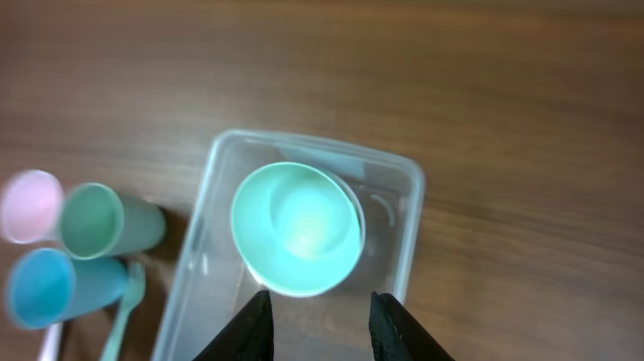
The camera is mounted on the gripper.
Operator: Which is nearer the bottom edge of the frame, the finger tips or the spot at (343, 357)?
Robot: the spot at (343, 357)
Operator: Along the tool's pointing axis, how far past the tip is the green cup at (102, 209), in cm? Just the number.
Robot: 25.5
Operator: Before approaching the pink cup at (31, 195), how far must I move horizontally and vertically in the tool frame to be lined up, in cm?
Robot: left: 32.2, down: 9.6
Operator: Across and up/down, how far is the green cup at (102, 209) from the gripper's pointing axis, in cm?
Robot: left: 25.1, down: 11.5
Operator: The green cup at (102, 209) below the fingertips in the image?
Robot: no
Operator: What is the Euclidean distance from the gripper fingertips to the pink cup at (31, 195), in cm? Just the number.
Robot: 42.0
